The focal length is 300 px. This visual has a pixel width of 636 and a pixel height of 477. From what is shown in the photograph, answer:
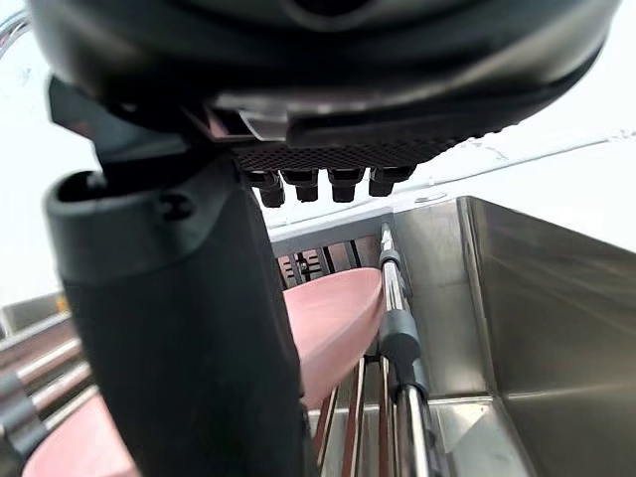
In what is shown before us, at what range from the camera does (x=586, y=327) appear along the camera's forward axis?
0.559ft

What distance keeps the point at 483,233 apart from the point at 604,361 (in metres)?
0.123

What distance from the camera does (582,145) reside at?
358 millimetres

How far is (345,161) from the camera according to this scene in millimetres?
82

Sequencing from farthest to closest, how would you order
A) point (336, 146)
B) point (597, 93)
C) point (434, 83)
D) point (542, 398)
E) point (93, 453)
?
point (597, 93)
point (542, 398)
point (93, 453)
point (336, 146)
point (434, 83)

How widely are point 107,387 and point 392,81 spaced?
69 mm

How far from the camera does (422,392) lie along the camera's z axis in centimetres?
9.4

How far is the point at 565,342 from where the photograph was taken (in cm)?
19.0

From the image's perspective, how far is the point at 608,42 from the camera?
32.6 centimetres

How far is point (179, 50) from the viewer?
4.2 centimetres

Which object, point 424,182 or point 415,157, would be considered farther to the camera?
point 424,182

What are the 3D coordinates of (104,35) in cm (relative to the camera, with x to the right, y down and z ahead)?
(-3.0, -2.8, 4.1)

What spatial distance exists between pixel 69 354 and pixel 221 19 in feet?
0.721

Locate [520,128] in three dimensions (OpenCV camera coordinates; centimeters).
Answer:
(23.5, -13.7, 36.5)

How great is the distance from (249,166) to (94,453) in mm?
126

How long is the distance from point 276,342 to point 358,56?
0.170 feet

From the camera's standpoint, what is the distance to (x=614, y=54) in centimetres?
32.7

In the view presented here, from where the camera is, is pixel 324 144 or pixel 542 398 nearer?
pixel 324 144

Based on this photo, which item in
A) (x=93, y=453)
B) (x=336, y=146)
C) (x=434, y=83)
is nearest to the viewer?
(x=434, y=83)

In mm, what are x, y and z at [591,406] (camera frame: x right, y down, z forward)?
(157, 97, 176)

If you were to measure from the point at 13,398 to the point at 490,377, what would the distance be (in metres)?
0.365

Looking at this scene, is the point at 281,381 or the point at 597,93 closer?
the point at 281,381

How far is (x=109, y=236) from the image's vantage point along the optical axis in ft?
0.144
